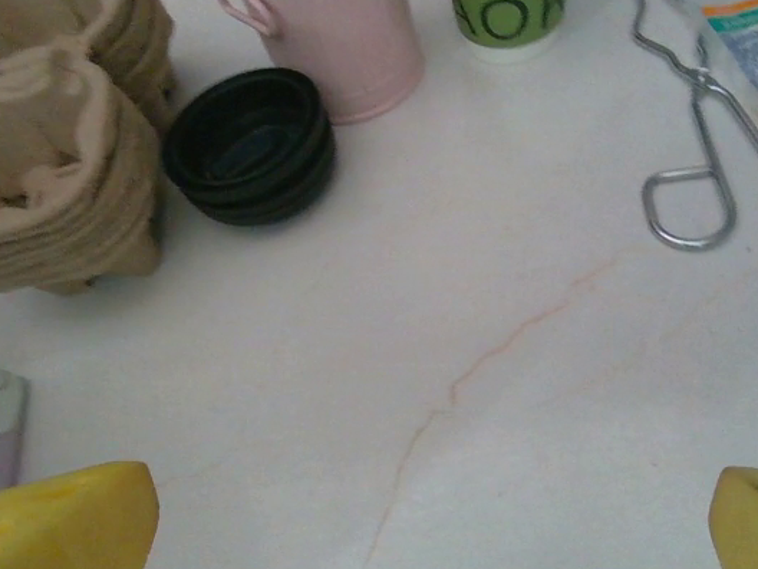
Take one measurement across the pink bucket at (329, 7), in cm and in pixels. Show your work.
Actual size ≈ 8.1 cm
Edges: (265, 42), (408, 6)
Size in pixels = sqrt((408 - 265)^2 + (42 - 6)^2) = 147 px
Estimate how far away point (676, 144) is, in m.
0.293
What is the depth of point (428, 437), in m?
0.240
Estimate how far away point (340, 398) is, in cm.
25.6
